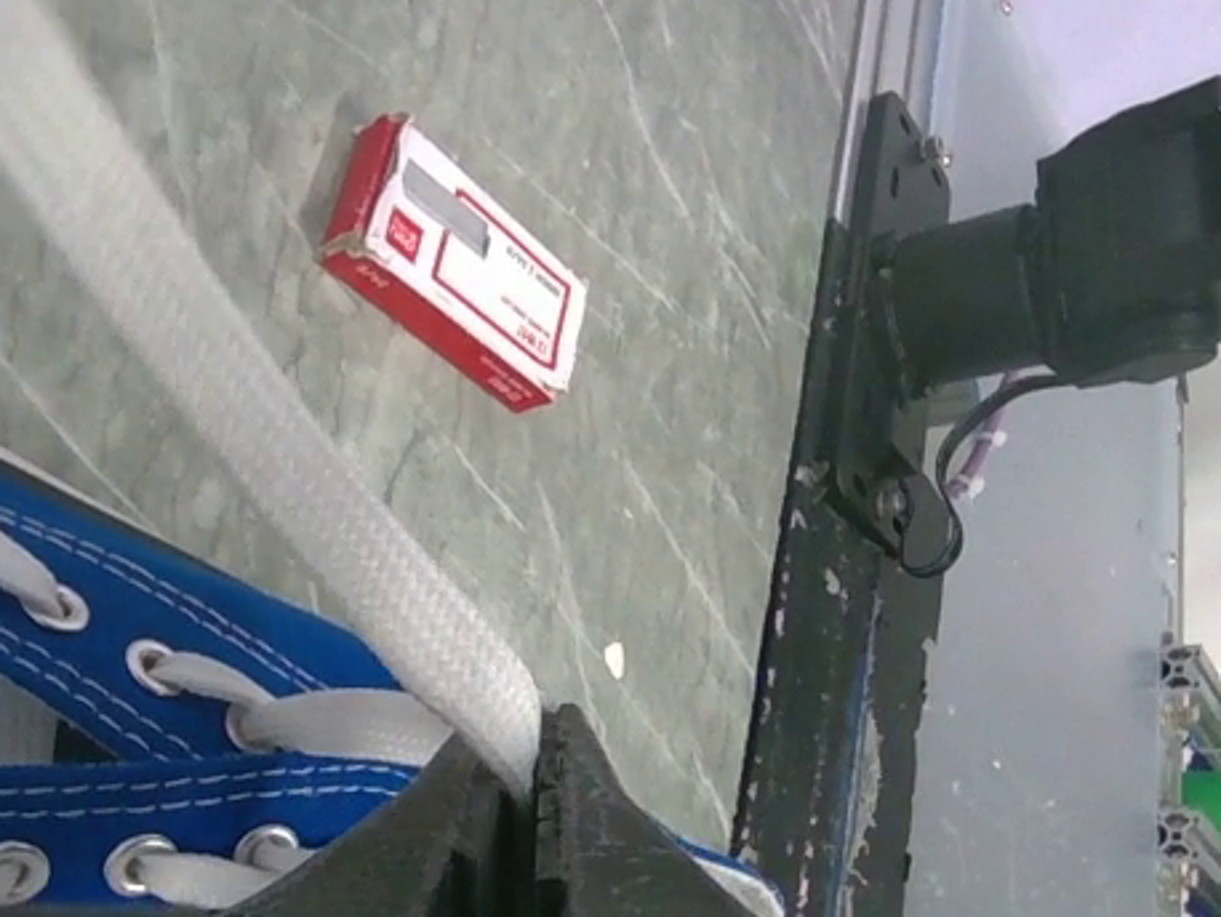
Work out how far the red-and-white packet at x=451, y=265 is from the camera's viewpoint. Roughly 0.269 m.
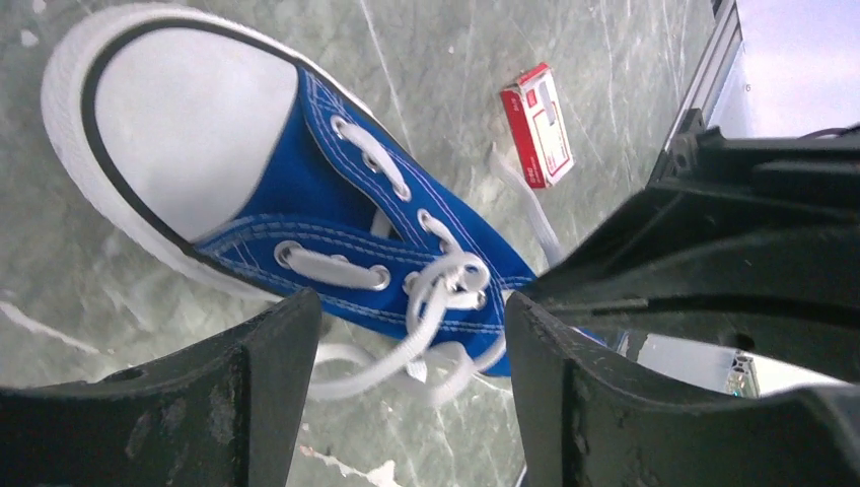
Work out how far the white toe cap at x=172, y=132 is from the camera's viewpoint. Roughly 0.120 m.
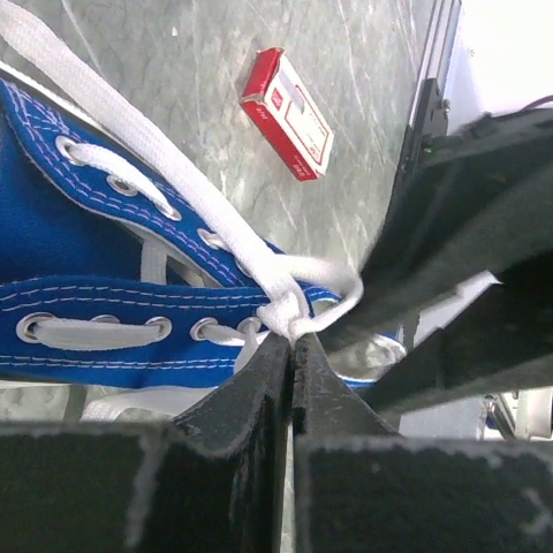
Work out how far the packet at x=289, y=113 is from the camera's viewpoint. Roughly 0.277 m.
